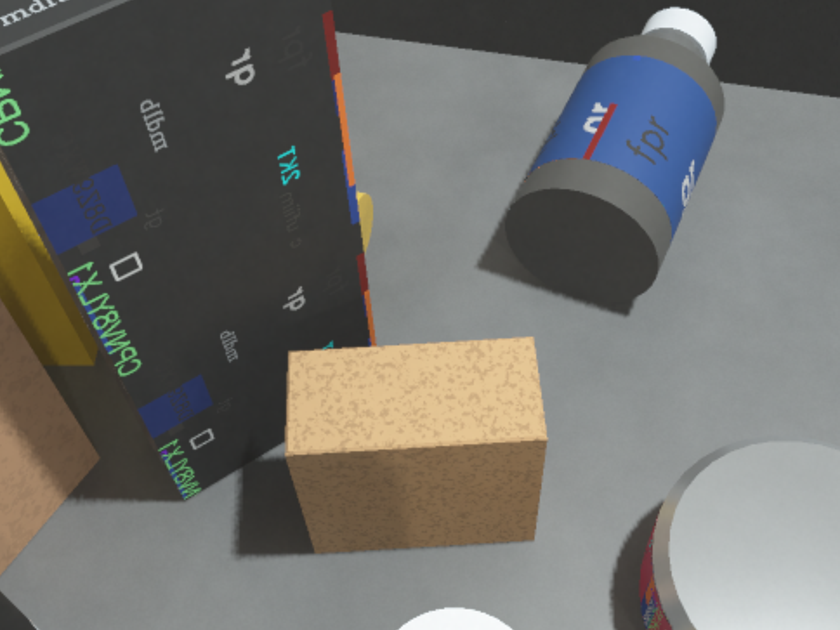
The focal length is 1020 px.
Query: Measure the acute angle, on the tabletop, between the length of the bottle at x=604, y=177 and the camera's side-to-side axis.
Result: 65°.
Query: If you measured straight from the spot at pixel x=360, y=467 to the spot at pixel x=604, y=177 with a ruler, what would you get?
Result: 13.1 cm.
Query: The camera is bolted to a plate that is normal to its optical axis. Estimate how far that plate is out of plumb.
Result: 54°.
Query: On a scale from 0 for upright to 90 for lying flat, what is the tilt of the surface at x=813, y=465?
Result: 90°.
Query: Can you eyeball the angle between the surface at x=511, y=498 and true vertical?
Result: 0°.
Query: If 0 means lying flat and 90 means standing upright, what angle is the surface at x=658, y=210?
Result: 53°.
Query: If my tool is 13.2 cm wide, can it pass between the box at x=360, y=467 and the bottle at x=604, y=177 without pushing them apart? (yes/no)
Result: No.
